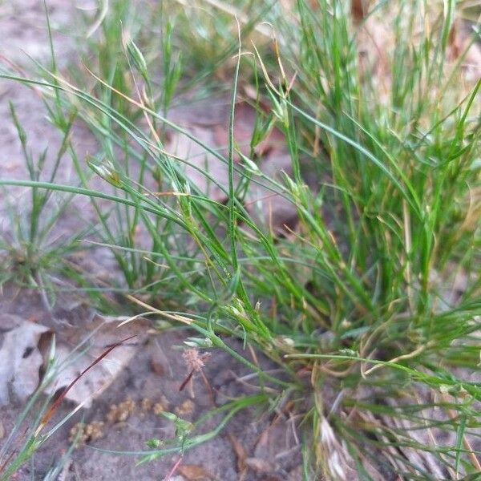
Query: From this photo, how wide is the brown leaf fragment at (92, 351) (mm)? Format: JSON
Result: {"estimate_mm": 22}
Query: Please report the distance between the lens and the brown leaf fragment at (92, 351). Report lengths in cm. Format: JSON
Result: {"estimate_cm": 28.3}
